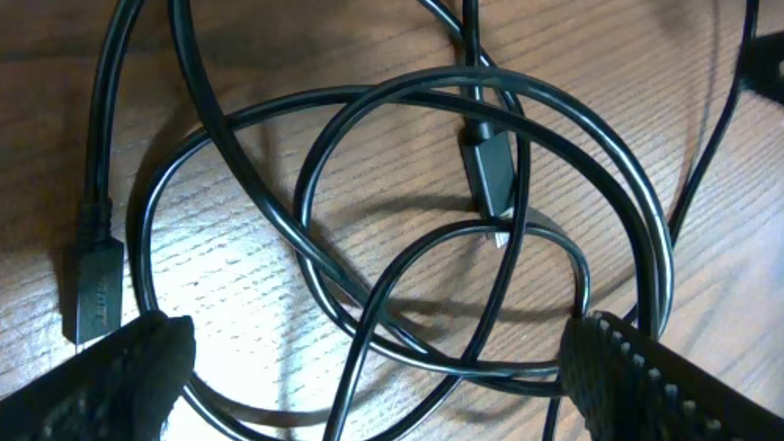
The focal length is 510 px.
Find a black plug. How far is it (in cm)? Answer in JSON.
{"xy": [93, 261], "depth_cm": 10.8}
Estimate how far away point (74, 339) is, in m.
0.11
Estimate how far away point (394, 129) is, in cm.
14.9
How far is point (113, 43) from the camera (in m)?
0.10
